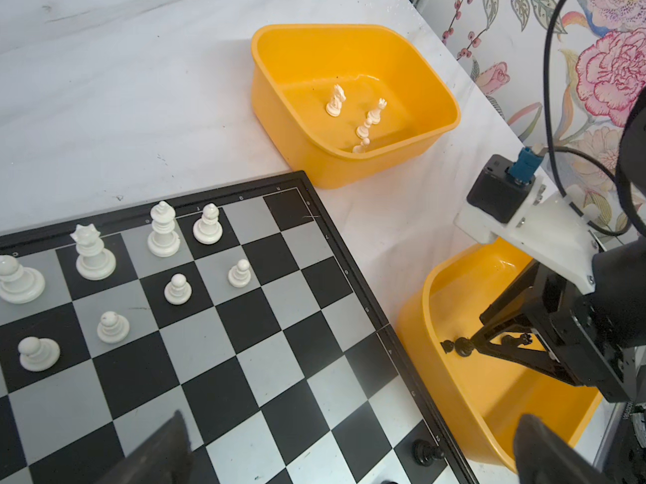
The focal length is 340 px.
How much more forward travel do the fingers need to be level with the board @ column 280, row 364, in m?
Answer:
0.116 m.
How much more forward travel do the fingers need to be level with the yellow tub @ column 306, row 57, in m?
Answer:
0.377 m.
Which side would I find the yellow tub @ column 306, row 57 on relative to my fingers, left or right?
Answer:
Left.
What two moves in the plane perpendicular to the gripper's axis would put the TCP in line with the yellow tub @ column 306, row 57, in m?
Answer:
Left 0.049 m and up 0.094 m.
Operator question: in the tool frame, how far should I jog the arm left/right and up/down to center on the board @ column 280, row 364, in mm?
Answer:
Left 50 mm and down 90 mm.
